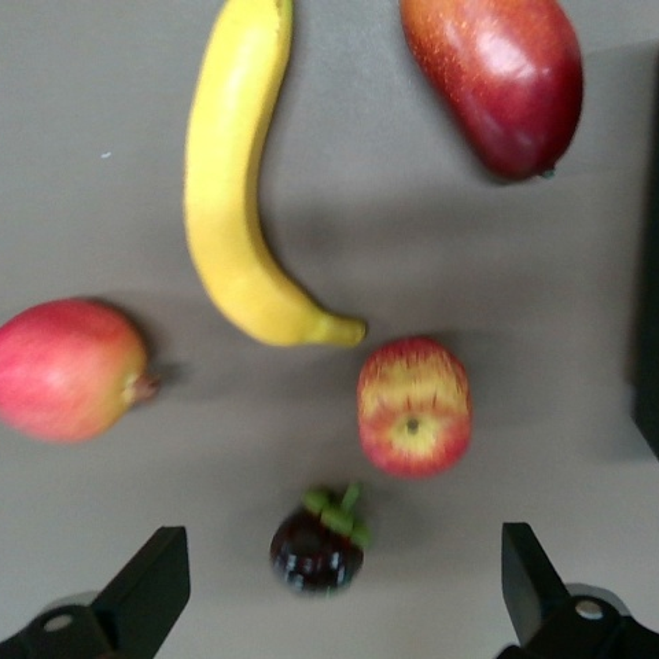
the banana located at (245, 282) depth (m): 0.282
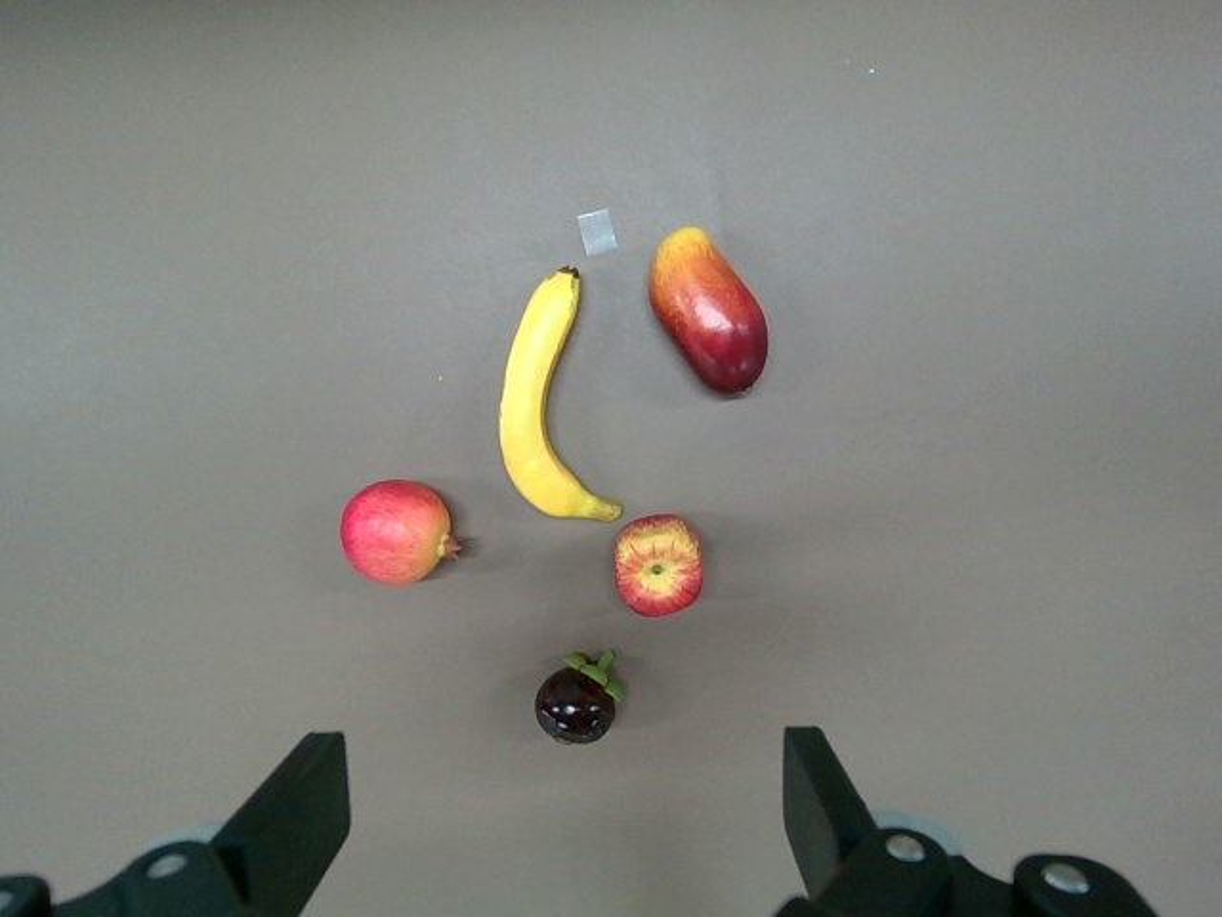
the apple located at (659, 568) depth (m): 0.529
